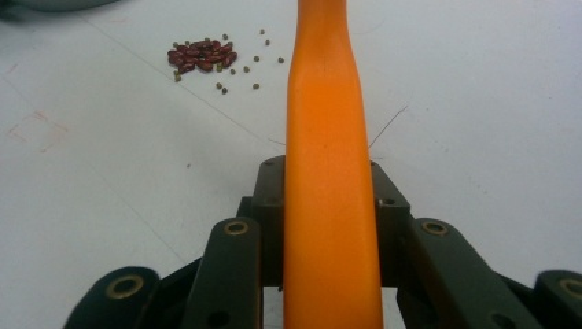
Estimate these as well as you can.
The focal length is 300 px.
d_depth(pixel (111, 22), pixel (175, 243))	11.9cm
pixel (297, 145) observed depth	8.3cm
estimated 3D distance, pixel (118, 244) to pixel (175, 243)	3.5cm
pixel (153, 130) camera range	22.5cm
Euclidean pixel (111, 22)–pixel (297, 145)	31.4cm
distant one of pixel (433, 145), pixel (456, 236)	pixel (433, 145)
